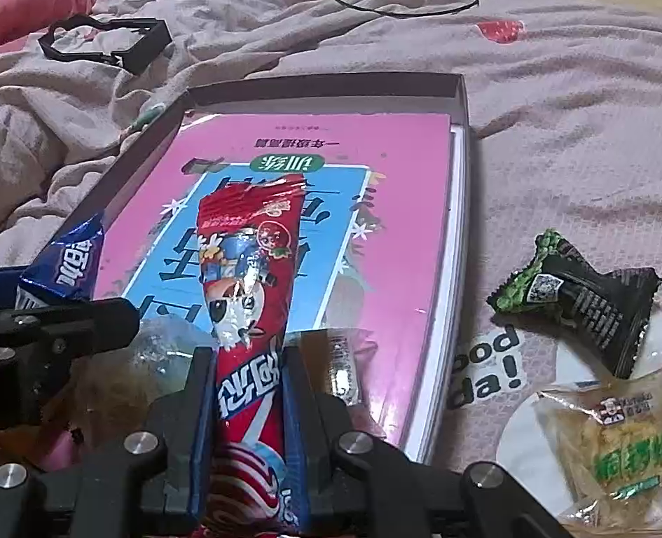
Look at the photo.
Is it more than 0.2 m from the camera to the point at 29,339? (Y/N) N.
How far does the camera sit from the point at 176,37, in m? From the lens, the point at 176,37 is about 0.433 m away.
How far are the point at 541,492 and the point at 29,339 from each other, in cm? Measured in 3D, the distance from the point at 541,492 to the point at 29,339 is 17.7 cm.
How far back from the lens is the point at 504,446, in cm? The depth of the point at 504,446 is 14.3 cm.
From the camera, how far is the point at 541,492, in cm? The point at 541,492 lies at roughly 12.9 cm from the camera.
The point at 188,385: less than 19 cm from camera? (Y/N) Y.
